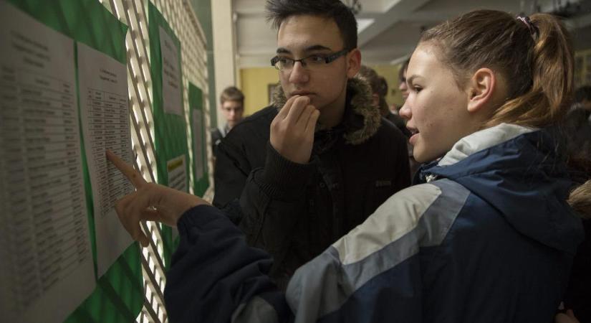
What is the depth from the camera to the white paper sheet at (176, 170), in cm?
121.2
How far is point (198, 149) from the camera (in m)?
1.717
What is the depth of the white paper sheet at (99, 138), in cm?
65.8
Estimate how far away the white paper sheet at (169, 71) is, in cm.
115.5
